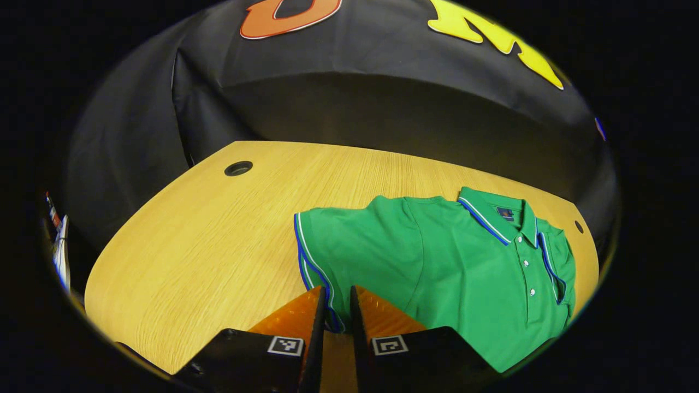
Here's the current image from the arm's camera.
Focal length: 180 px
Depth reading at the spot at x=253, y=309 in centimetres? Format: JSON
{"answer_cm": 9.9}
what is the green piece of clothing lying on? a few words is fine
a light wooden table
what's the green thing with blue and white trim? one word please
shirt
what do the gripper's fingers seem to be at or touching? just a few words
the edge of the green shirt
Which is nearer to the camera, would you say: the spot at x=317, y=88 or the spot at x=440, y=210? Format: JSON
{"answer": "spot at x=440, y=210"}
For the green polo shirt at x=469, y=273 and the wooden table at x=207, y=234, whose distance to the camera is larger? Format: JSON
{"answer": "wooden table"}
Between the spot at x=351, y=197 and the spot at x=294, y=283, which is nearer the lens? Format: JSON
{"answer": "spot at x=294, y=283"}
